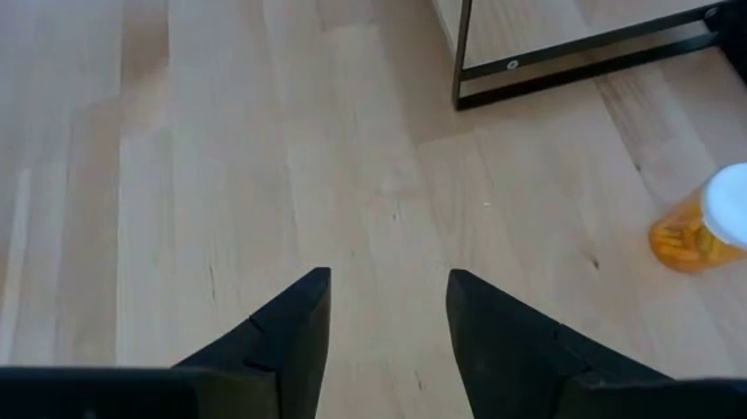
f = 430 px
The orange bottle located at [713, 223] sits 191 millimeters from the gripper's fingertips.
